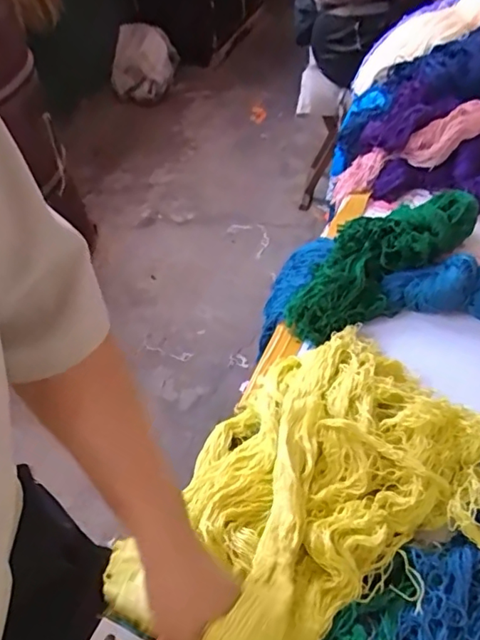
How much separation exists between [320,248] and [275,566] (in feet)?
1.787

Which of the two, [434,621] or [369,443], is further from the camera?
[369,443]

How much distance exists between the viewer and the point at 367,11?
1799 mm

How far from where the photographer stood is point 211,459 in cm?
60.2

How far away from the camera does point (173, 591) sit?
363 mm

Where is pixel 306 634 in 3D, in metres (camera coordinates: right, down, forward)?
(0.056, 0.266, 0.410)

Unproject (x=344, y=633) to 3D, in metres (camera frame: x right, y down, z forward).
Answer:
(0.092, 0.275, 0.426)

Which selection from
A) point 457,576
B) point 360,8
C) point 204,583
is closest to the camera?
point 204,583

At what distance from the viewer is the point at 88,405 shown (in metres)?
0.390

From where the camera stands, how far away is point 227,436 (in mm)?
627

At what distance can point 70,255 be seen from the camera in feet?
1.167

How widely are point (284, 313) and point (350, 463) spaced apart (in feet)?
0.939

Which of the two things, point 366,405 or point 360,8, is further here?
point 360,8

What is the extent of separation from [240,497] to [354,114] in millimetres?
872

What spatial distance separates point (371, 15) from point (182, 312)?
3.392 feet

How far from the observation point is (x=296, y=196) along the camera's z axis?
7.377ft

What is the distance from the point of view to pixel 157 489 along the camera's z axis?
375 mm

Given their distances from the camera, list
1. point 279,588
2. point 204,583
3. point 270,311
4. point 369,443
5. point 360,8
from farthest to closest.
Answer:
point 360,8
point 270,311
point 369,443
point 279,588
point 204,583

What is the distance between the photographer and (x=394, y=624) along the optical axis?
0.440m

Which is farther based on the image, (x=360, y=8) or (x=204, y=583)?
(x=360, y=8)

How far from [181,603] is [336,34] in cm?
181.6

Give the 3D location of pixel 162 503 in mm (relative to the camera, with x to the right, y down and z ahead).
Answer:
(-57, 136, 373)

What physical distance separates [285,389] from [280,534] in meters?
0.193
